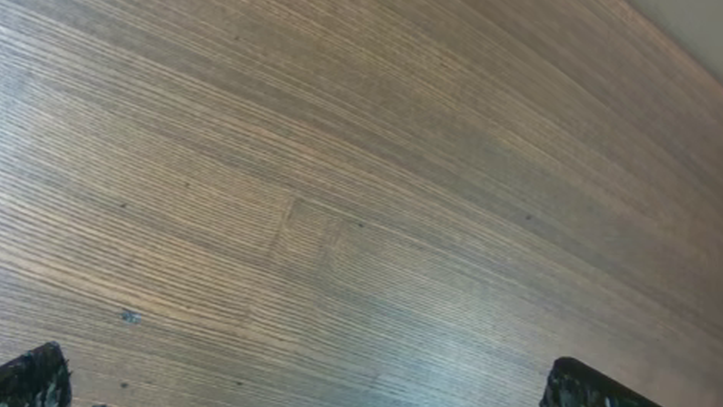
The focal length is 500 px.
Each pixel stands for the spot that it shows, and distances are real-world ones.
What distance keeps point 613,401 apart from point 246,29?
0.284 meters

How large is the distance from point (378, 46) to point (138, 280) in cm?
21.7

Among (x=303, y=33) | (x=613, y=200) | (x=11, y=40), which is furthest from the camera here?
(x=613, y=200)

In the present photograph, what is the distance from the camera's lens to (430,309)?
1.194 ft

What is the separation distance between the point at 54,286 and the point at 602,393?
0.265 metres

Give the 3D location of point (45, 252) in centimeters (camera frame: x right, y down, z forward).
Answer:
(-16.9, 2.6, 25.0)

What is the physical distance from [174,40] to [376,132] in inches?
5.63

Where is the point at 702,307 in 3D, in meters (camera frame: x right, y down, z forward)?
(0.327, 0.101, 0.510)

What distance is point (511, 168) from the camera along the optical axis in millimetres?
399

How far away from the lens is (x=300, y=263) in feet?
1.043

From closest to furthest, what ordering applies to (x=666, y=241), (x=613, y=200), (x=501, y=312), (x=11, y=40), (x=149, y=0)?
(x=11, y=40) < (x=149, y=0) < (x=501, y=312) < (x=613, y=200) < (x=666, y=241)

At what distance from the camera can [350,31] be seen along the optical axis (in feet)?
1.099

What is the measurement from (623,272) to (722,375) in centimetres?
17.8

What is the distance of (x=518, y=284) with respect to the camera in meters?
0.402

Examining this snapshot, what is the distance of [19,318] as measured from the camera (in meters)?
0.244

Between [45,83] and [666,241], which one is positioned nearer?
[45,83]

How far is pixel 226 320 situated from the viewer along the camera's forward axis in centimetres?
29.6

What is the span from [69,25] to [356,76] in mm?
176

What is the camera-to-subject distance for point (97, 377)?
0.860 feet

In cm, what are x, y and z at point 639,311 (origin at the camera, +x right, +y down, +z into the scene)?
(24.6, 9.6, 46.7)

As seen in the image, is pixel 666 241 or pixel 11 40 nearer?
pixel 11 40

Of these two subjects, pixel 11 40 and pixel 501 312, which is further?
pixel 501 312

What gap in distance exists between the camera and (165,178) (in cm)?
27.9
